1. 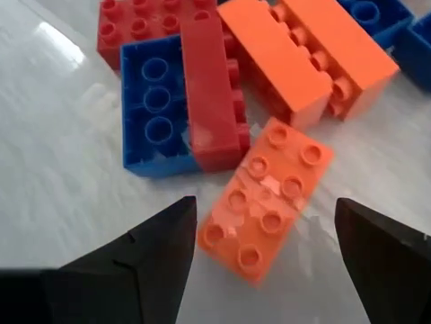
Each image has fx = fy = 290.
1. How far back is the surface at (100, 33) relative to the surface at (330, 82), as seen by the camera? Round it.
3 cm
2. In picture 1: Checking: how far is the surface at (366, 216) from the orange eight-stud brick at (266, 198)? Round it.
4 cm
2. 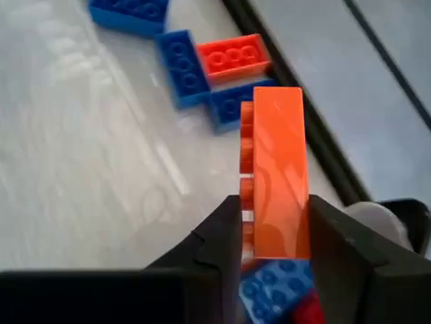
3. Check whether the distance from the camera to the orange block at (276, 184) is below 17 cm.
Yep
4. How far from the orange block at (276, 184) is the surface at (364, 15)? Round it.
186 cm
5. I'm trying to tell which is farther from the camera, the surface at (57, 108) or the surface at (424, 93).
The surface at (424, 93)
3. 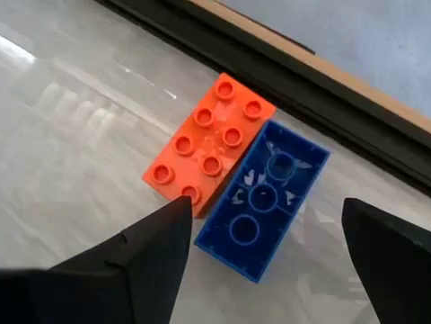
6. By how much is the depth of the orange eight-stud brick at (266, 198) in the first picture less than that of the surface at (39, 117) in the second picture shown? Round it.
13 cm
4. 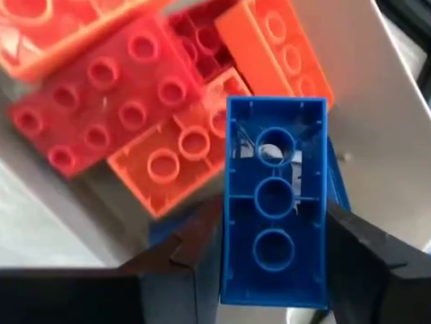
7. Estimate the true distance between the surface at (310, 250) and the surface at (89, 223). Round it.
12 cm
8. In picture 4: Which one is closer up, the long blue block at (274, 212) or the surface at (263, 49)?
The long blue block at (274, 212)
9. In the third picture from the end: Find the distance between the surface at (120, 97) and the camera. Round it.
26 cm
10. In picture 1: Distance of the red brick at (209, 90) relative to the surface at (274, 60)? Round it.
3 cm
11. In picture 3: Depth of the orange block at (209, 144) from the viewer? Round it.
14 cm
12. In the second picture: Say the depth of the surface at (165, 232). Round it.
24 cm
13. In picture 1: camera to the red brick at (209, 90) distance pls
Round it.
12 cm
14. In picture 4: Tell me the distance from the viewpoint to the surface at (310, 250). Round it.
9 cm
